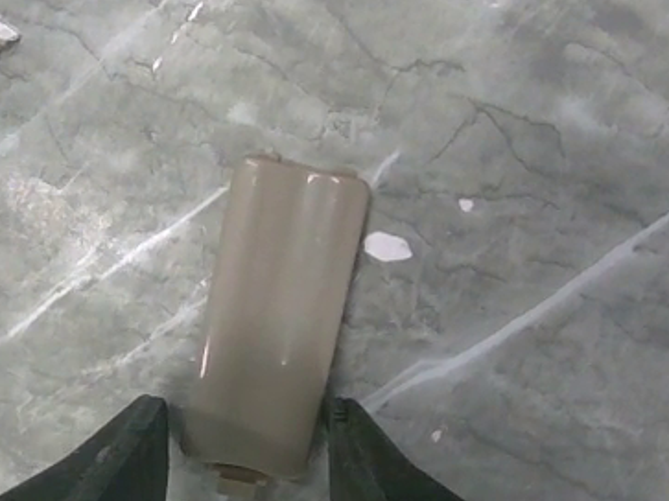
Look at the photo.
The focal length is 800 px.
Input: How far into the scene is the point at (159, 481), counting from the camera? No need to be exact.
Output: around 13 cm
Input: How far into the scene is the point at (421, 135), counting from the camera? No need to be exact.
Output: around 14 cm
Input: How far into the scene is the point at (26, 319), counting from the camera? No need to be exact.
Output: around 15 cm
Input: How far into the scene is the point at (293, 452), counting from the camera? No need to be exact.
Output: around 15 cm
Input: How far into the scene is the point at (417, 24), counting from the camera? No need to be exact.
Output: around 14 cm
